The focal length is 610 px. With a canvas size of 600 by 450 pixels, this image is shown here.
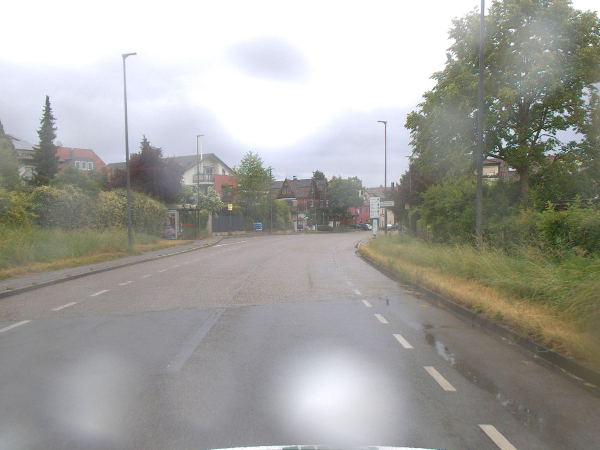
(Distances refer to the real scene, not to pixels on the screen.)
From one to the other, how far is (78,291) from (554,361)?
10.00m

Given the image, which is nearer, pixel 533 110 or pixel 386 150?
pixel 533 110

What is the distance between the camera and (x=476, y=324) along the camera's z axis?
32.0 ft

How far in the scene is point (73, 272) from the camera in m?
16.3

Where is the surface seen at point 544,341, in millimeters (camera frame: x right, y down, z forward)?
(2963, 1345, 7348)

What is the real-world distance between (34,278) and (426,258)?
439 inches

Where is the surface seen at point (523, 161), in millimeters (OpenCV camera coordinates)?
(9674, -2627, 26255)

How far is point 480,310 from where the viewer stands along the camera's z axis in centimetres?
992

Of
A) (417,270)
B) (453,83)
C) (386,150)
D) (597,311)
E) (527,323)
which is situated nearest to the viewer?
(597,311)

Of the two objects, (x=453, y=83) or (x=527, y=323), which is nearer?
(x=527, y=323)

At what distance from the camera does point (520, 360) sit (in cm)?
700

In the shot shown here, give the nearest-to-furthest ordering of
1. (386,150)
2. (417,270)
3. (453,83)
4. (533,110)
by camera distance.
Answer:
1. (417,270)
2. (453,83)
3. (533,110)
4. (386,150)

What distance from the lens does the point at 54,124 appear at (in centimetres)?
6020

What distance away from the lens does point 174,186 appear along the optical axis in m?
47.0

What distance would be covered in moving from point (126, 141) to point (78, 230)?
5918mm

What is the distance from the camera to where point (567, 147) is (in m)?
27.0

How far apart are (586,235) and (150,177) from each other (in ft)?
110

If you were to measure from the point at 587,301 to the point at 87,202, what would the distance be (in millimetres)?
26556

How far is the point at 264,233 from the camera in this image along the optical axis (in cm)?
7877

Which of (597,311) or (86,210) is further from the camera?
(86,210)

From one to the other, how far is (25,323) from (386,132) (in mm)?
34582

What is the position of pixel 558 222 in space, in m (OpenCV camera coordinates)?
(7.67, -0.08, 17.98)

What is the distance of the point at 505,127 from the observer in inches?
1043
